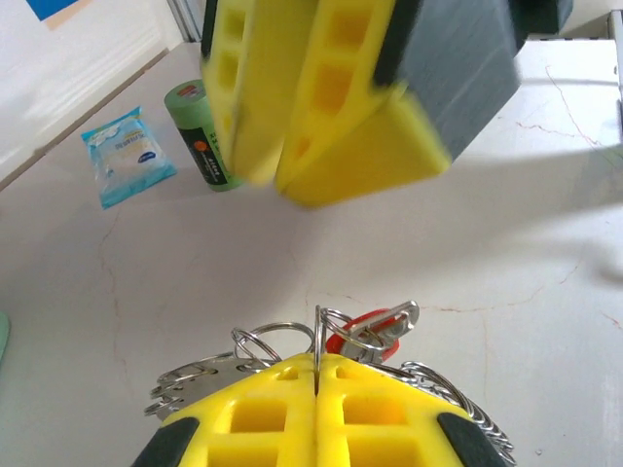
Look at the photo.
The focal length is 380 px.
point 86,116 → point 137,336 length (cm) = 47.7
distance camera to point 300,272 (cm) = 33.1
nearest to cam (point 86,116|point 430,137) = point 430,137
